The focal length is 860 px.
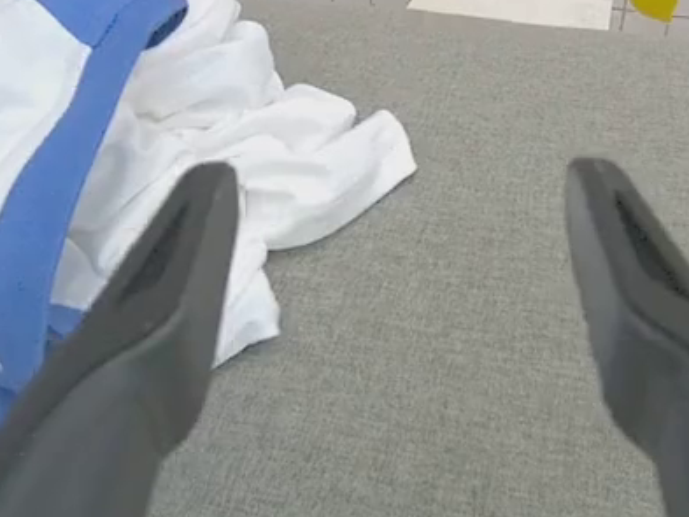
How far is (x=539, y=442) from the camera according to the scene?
0.253m

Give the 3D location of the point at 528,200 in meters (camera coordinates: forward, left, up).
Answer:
(0.328, -0.070, 0.023)

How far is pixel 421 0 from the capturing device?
37.23 inches

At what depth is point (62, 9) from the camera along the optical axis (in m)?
0.262

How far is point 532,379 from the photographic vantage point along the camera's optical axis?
0.268m

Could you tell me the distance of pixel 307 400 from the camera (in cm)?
26.9

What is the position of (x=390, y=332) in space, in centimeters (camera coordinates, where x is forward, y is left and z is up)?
(28.5, -1.5, -2.3)

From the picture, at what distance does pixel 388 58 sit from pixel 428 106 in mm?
54

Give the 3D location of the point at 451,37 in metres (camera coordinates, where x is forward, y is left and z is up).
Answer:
(0.441, -0.056, 0.117)

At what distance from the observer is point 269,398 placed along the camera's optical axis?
271 mm

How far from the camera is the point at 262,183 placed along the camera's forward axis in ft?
0.990

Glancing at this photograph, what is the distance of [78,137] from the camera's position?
232 mm

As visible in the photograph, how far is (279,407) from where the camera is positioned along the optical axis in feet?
0.882
